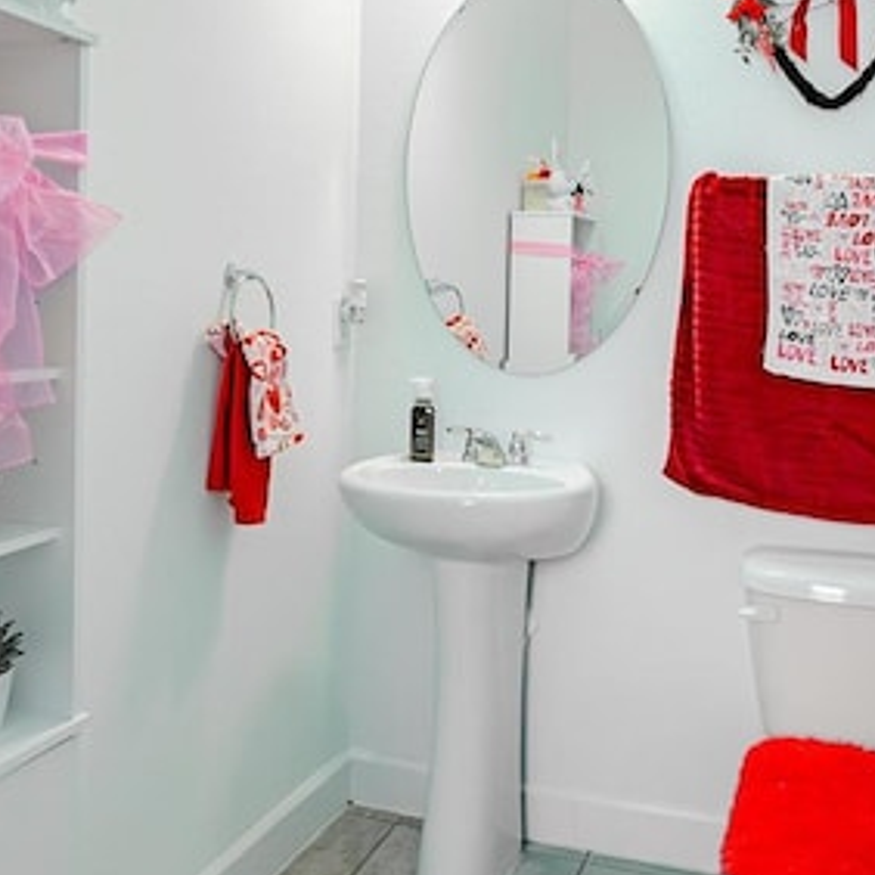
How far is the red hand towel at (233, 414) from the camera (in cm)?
185.3
